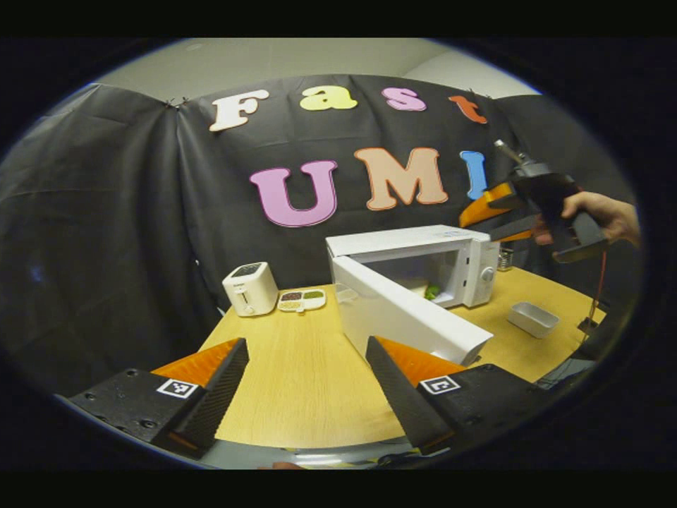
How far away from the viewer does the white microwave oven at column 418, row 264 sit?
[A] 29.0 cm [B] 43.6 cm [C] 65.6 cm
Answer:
[C] 65.6 cm
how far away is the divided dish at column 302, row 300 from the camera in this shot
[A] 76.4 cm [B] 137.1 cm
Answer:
[A] 76.4 cm
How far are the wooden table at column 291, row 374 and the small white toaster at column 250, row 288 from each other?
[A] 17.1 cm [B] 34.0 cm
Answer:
[B] 34.0 cm
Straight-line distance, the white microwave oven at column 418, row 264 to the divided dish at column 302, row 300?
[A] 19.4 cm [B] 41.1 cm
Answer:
[B] 41.1 cm
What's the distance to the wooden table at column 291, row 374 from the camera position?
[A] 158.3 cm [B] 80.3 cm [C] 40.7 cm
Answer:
[C] 40.7 cm
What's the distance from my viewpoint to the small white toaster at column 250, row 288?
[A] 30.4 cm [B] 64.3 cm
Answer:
[B] 64.3 cm
